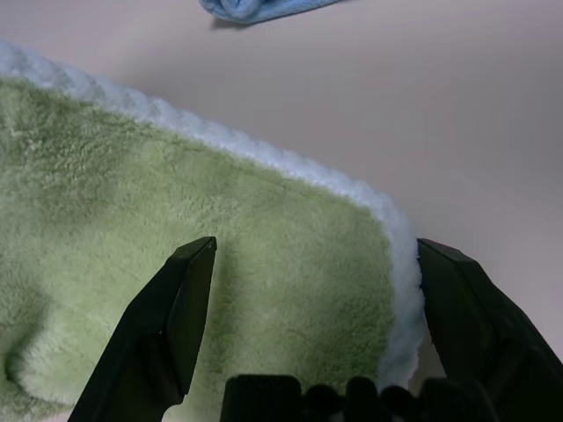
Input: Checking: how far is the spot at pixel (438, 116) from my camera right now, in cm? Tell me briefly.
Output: From the viewpoint of this photo, the spot at pixel (438, 116) is 18.5 cm away.
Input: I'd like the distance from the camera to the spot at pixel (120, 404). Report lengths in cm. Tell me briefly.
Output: The spot at pixel (120, 404) has a depth from the camera of 6.1 cm.
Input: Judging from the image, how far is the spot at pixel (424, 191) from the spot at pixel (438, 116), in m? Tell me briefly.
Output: Straight-line distance, the spot at pixel (424, 191) to the spot at pixel (438, 116): 0.049 m.
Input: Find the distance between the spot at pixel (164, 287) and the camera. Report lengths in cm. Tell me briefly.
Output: Seen from the camera, the spot at pixel (164, 287) lies at a depth of 8.4 cm.
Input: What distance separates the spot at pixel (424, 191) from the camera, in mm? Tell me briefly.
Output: From the viewpoint of this photo, the spot at pixel (424, 191) is 166 mm away.
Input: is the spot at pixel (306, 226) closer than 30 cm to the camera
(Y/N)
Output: Y
